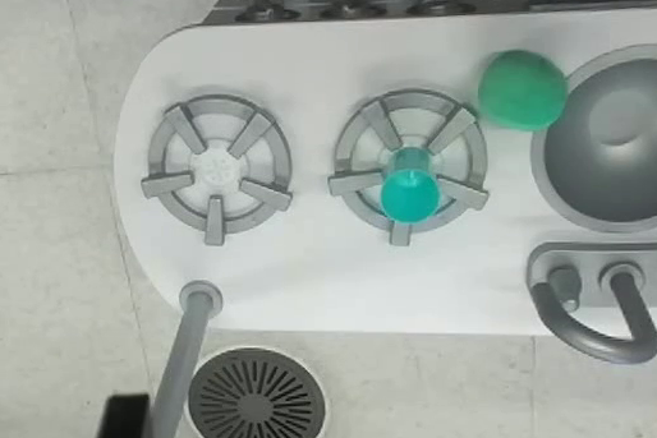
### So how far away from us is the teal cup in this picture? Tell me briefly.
Around 0.819 m.

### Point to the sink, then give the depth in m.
(646,142), 0.809 m

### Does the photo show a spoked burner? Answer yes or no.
Yes

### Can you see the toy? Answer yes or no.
Yes

